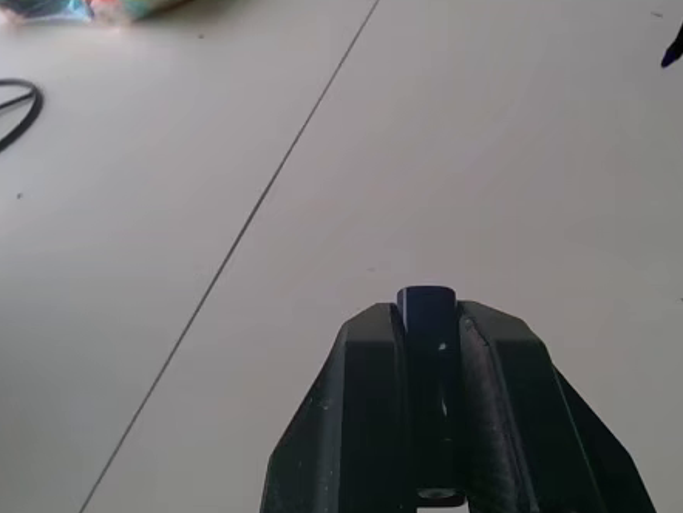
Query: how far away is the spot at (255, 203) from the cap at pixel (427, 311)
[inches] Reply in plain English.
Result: Straight-line distance, the cap at pixel (427, 311) to the spot at (255, 203): 7.6 inches.
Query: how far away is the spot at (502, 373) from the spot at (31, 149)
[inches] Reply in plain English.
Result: Straight-line distance, the spot at (31, 149) to the spot at (502, 373): 14.1 inches.
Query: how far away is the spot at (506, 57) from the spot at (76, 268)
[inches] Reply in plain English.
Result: Straight-line distance, the spot at (76, 268) to the spot at (506, 57): 9.1 inches.
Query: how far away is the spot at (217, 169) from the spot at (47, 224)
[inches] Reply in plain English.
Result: Straight-line distance, the spot at (47, 224) to the spot at (217, 169): 3.4 inches.
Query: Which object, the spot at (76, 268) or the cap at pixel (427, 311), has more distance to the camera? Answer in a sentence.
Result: When the spot at (76, 268) and the cap at pixel (427, 311) are compared by camera distance, the farther is the spot at (76, 268).
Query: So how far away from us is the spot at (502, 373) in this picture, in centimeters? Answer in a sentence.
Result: In this image, the depth of the spot at (502, 373) is roughly 7.1 centimeters.
